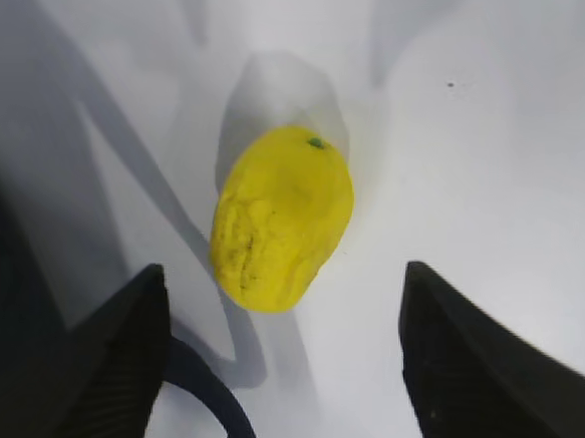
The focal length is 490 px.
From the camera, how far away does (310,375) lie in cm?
24.3

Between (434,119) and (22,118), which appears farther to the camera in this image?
(22,118)

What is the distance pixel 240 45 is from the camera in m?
0.187

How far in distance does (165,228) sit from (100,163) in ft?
0.137

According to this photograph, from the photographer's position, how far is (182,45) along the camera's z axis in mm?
194

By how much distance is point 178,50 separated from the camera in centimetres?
19.5

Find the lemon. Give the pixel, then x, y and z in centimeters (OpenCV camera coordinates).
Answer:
(282, 215), at (-0.3, -0.1, 16.3)

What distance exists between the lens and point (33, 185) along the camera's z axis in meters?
0.243

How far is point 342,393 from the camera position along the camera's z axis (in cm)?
24.2

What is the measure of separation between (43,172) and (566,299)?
0.236 meters

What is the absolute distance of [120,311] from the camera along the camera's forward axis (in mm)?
93

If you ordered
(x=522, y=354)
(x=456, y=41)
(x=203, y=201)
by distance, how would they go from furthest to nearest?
(x=203, y=201), (x=456, y=41), (x=522, y=354)

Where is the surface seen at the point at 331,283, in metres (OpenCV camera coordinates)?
(0.017, 0.028, 0.219)

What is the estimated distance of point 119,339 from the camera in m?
0.088

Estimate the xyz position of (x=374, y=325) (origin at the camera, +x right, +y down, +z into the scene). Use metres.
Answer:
(0.036, 0.047, 0.221)

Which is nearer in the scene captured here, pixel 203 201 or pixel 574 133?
pixel 574 133

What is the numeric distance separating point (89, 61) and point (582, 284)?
0.216m

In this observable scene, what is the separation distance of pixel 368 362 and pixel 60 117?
0.180 metres
